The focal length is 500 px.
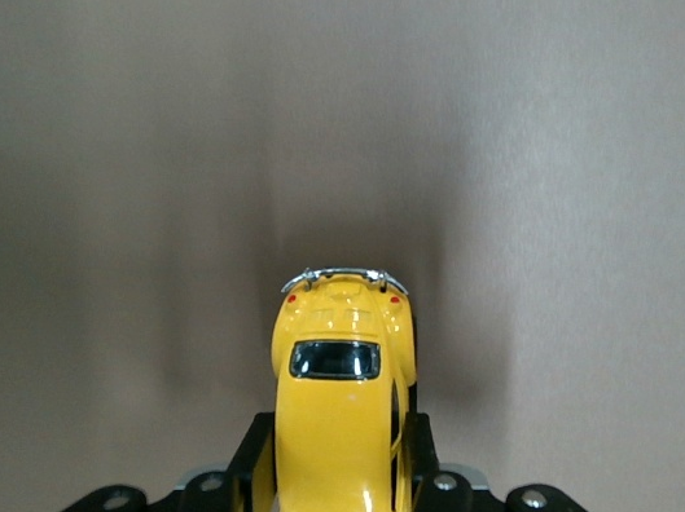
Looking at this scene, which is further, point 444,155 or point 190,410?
point 190,410

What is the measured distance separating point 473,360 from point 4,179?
177 mm

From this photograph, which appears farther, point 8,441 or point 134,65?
point 8,441

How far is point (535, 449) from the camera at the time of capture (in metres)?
0.170

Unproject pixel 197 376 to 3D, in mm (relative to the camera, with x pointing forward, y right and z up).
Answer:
(184, -52, -44)

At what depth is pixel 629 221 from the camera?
0.507 feet

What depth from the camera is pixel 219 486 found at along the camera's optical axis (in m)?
0.118

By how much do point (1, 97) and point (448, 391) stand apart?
18.6 centimetres

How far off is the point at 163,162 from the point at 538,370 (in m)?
0.146

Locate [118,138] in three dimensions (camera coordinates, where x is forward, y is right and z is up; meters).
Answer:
(0.176, -0.077, 0.040)

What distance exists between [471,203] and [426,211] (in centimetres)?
1.5

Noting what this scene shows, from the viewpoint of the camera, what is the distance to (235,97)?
0.549ft

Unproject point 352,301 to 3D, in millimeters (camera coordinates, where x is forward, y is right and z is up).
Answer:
(149, 3, -14)

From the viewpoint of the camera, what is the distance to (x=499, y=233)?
161 mm

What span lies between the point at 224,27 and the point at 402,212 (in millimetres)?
84

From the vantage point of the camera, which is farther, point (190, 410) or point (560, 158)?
point (190, 410)

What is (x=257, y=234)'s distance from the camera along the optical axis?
173 millimetres

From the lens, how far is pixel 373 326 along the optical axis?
0.145 m

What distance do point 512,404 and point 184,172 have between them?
13.7 cm

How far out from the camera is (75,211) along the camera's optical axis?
0.182 meters

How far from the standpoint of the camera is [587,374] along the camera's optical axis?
0.164 metres
